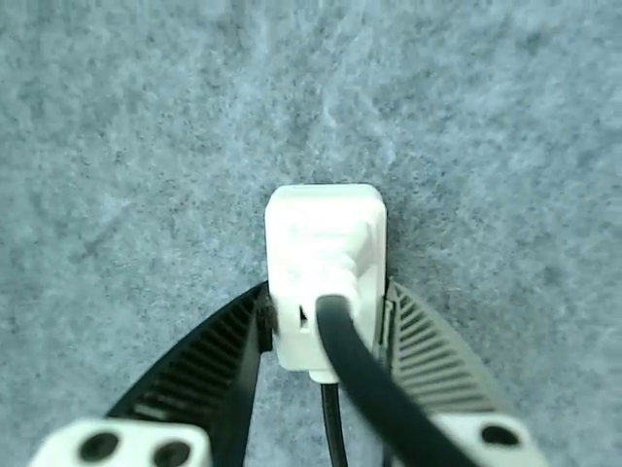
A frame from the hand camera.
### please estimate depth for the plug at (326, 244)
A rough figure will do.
11 cm

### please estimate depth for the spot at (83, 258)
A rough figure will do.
14 cm

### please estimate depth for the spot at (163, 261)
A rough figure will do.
13 cm

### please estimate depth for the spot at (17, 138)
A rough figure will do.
13 cm

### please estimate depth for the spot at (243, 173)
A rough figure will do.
12 cm

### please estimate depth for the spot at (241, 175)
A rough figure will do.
12 cm

